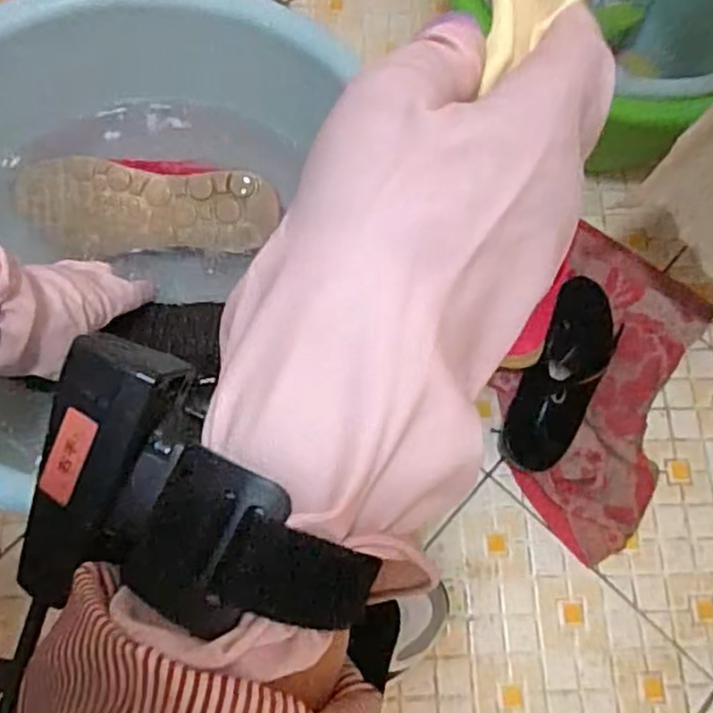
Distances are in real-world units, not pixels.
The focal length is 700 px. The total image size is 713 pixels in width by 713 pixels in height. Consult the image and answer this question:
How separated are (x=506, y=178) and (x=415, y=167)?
0.076 feet

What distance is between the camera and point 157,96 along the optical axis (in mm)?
642

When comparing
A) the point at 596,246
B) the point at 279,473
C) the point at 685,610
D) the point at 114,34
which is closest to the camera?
the point at 279,473

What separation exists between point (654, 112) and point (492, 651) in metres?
0.542

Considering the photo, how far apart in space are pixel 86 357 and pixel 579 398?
1.976ft

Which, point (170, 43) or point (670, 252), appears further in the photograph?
point (670, 252)

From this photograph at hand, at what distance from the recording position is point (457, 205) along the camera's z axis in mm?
164

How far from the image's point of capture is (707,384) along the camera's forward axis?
30.16 inches

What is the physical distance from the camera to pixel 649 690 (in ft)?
2.173

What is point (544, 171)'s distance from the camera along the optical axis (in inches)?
6.86

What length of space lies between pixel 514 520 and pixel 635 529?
122 mm

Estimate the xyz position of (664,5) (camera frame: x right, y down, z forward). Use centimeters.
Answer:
(36.9, -42.1, 84.6)

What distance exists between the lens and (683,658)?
671 millimetres

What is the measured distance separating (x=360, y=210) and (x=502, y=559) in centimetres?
59.8

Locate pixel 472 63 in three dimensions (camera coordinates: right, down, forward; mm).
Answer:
(33, -83, 199)

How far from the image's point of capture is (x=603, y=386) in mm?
745

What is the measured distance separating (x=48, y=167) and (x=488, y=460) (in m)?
0.503

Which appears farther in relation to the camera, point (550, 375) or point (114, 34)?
point (550, 375)

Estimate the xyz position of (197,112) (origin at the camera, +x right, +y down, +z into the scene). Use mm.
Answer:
(-148, -228, 658)

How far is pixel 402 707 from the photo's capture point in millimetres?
643

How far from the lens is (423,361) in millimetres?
159

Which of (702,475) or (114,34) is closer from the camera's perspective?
(114,34)

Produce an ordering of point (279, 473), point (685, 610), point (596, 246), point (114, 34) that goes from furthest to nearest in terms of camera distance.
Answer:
point (596, 246), point (685, 610), point (114, 34), point (279, 473)
